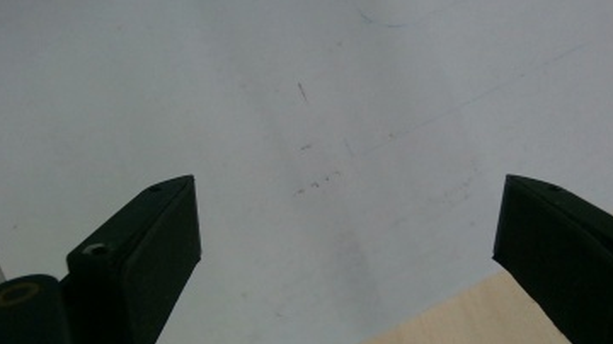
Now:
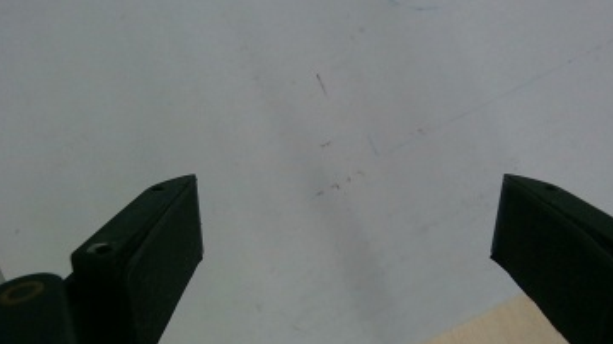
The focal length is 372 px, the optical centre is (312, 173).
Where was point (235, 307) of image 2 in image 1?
[223, 296]
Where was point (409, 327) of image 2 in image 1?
[382, 313]
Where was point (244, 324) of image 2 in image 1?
[231, 312]
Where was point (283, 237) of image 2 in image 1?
[267, 232]
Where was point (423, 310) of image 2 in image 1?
[394, 297]
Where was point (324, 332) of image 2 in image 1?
[305, 319]
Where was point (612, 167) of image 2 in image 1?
[559, 168]
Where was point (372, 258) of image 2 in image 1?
[348, 250]
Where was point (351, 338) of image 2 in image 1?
[330, 323]
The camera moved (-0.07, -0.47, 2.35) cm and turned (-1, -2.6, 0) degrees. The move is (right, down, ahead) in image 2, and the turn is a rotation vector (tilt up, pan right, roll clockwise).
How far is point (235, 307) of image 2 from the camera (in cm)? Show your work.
Same point in image 1: (223, 296)
Lens distortion: small
Corrected for the turn = (223, 296) rotated by (1, 2.6, 0) degrees = (241, 288)
Shift in y = 288 − 307 = -19 px
Pixels from centre = 288 − 173 = 115 px
Depth = (focal length × move down − pixels from centre × move ahead) ÷ shift = (372 × (-0.47) − 115 × 2.35) ÷ (-19) = (-174.84 − 270.25) ÷ (-19) = -445.09 ÷ (-19) = 23.4 cm
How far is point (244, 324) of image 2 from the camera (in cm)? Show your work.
Same point in image 1: (231, 312)
Lens distortion: small
Corrected for the turn = (231, 312) rotated by (1, 2.6, 0) degrees = (249, 303)
Shift in y = 303 − 324 = -21 px
Pixels from centre = 303 − 173 = 130 px
Depth = (focal length × move down − pixels from centre × move ahead) ÷ shift = (372 × (-0.47) − 130 × 2.35) ÷ (-21) = (-174.84 − 305.5) ÷ (-21) = -480.34 ÷ (-21) = 22.9 cm
